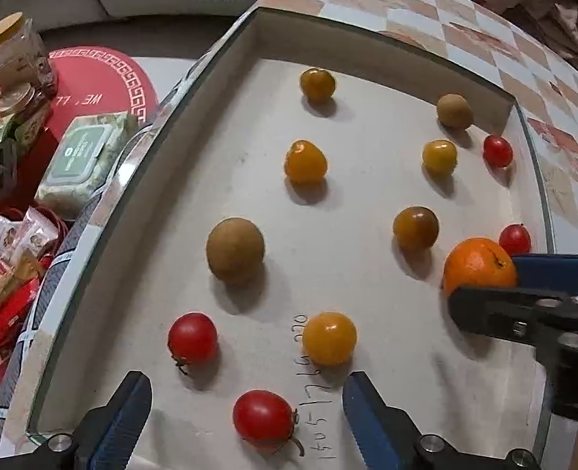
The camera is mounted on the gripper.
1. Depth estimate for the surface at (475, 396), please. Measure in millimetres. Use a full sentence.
Relative to the camera, the surface at (475, 396) sits at a depth of 132 millimetres.
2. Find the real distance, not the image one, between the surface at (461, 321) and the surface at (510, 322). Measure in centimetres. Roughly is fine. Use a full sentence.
Taking depth into account, the surface at (461, 321) and the surface at (510, 322) are 3 centimetres apart.
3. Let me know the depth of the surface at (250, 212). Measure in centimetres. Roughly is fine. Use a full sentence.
Measured from the camera, the surface at (250, 212) is 16 centimetres away.
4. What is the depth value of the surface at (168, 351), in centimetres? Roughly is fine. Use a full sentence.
The surface at (168, 351) is at a depth of 13 centimetres.
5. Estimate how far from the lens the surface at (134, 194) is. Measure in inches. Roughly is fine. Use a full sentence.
In this image, the depth of the surface at (134, 194) is roughly 5 inches.
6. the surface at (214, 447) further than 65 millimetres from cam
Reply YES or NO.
YES
